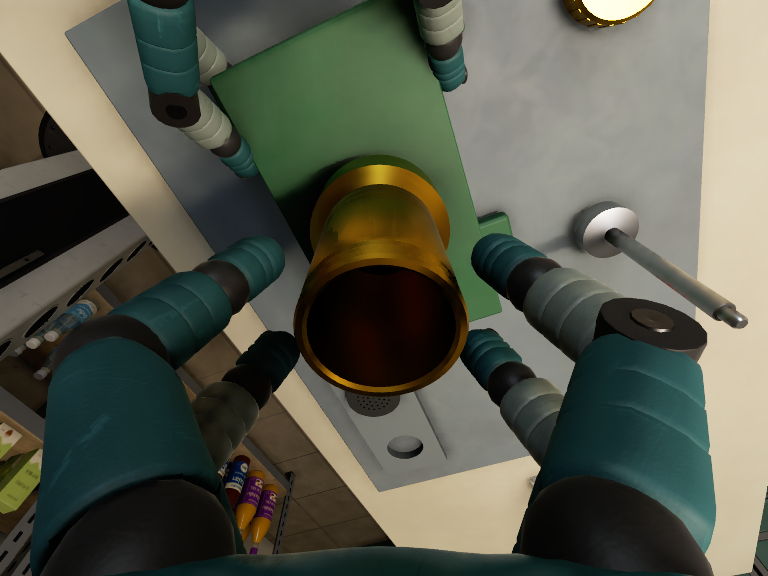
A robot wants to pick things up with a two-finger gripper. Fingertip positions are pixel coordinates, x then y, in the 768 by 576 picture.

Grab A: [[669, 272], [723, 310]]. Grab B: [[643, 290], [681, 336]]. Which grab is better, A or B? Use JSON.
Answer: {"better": "A", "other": "slips"}

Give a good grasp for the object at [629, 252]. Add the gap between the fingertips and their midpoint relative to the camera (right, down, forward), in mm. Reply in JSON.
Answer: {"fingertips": [[672, 314], [723, 270]], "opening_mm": 35, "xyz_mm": [184, 3, 217]}

